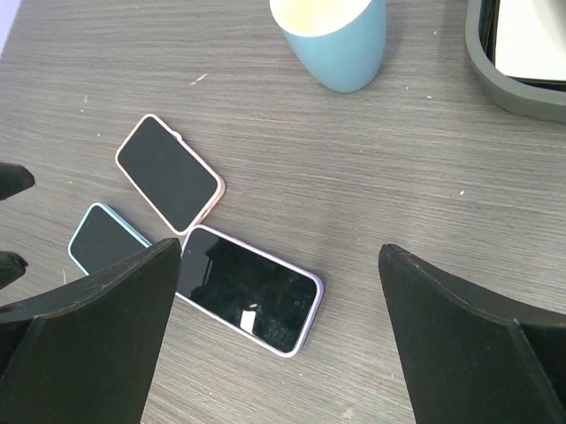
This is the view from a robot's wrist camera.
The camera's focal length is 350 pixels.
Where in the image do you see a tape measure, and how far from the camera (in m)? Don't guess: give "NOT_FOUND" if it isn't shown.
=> NOT_FOUND
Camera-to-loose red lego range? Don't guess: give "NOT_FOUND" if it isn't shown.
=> NOT_FOUND
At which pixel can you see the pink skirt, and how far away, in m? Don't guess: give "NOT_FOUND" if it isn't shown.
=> NOT_FOUND
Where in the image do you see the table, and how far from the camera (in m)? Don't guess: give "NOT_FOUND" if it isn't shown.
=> column 424, row 177, 0.292 m
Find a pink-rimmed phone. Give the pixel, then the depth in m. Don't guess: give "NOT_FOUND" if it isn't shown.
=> column 168, row 172, 0.379 m
